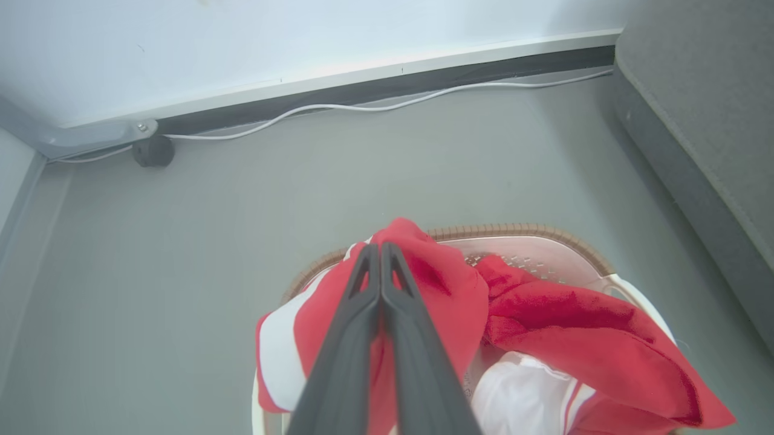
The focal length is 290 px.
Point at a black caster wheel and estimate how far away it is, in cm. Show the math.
Position in the image: (154, 148)
Endpoints: (153, 136), (153, 166)
Size in the image = 166 − 136 = 30 px
Actual size ≈ 5.2 cm
Depth = focal length × actual size / size in the image = 290 × 5.2 / 30 = 50.3 cm
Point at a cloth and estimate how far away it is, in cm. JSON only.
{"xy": [557, 322], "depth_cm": 25.6}
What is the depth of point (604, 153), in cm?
47.6
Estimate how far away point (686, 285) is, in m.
0.38
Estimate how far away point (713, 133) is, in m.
0.30
